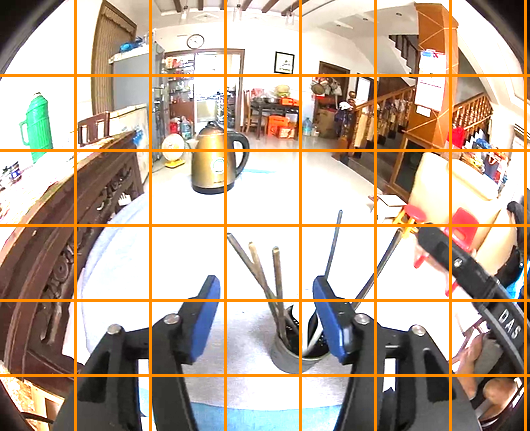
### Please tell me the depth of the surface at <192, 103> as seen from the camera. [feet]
It's roughly 11.7 feet from the lens.

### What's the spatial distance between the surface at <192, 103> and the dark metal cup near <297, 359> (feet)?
It's about 15.2 feet.

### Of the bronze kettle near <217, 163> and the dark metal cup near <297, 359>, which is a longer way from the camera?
the bronze kettle

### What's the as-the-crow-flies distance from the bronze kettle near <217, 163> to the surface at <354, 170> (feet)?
Straight line: 9.0 feet.

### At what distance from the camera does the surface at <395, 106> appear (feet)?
Somewhere near 8.5 feet.

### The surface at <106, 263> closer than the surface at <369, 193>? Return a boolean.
true

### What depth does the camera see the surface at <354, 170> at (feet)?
Depth: 9.1 feet.

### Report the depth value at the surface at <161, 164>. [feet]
Looks like 8.0 feet.

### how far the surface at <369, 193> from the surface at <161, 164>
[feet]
Roughly 8.9 feet.

